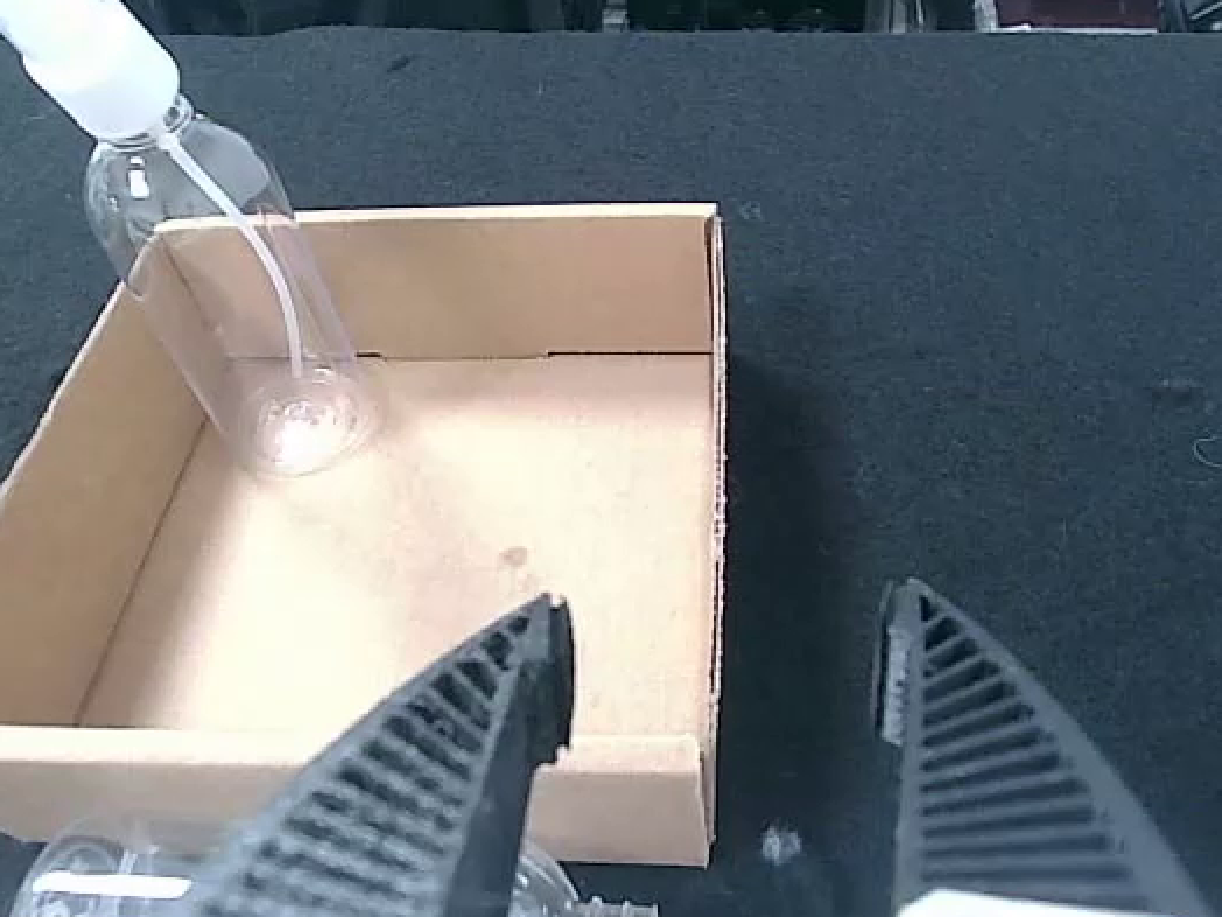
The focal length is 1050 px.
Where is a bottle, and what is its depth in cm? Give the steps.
Location: (187, 206)
Edges: (89, 220), (236, 134)
Apparent span = sqrt((236 - 89)**2 + (220 - 134)**2) = 170 px
True span ~ 3.4 cm
Distance = focal length * true span / apparent span = 1050 * 3.4 / 170 = 21.0 cm
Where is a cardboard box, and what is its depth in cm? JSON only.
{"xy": [162, 624], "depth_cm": 25.0}
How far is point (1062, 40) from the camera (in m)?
0.362
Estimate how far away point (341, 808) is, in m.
0.089
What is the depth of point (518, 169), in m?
0.344
